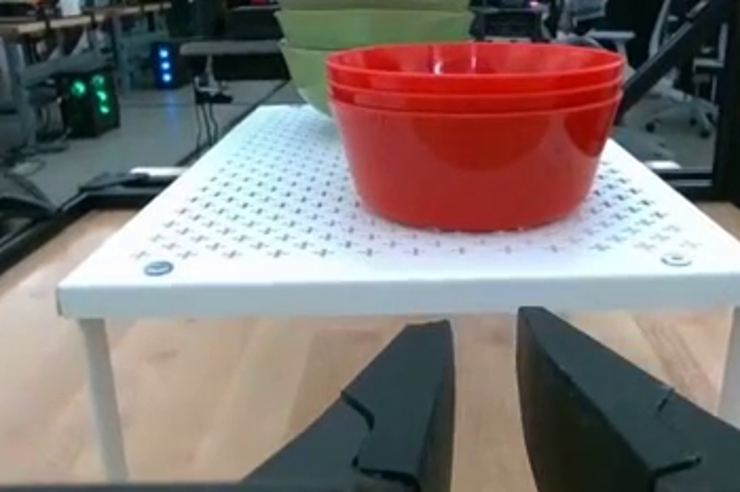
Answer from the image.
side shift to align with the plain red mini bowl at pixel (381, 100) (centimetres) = 2.2 to the left
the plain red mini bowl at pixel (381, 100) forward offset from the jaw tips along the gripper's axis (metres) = 0.153
